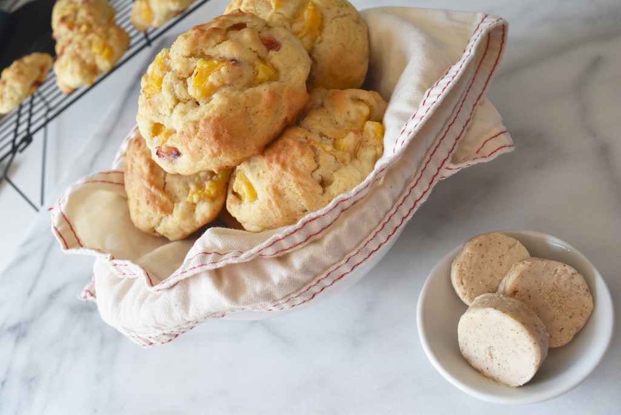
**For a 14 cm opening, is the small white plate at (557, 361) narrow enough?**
yes

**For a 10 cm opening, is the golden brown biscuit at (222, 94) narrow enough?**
yes

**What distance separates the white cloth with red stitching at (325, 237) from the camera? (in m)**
Maybe 0.383 m.

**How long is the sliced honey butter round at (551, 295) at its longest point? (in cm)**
Somewhere around 4.1 cm.

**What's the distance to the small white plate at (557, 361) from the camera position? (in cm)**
36.5 cm.

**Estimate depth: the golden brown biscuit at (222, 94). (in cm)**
39.8 cm or so.

